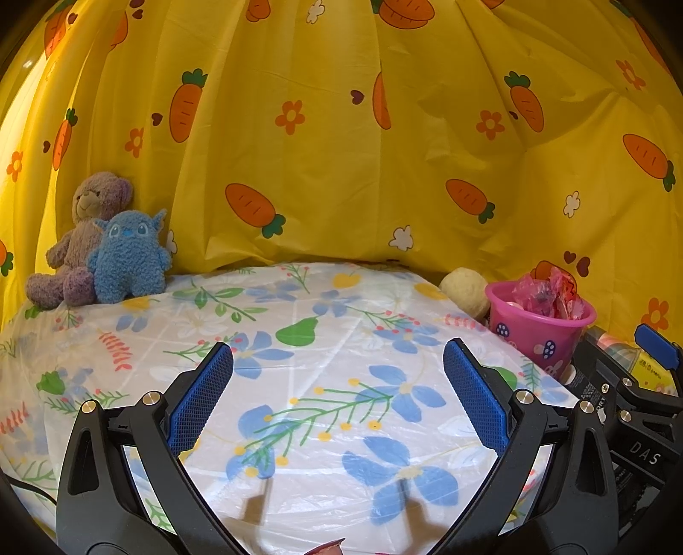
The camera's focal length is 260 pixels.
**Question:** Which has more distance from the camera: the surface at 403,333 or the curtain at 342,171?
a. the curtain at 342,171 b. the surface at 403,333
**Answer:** a

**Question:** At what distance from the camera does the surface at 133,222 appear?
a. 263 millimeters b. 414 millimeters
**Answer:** b

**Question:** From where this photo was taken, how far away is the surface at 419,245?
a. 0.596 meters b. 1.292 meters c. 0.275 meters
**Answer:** a

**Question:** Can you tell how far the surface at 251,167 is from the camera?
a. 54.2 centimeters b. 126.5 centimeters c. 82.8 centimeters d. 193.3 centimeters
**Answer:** a

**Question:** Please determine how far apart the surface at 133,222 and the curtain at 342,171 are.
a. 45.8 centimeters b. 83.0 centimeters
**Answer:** a

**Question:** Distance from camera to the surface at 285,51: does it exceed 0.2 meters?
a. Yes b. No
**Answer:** a

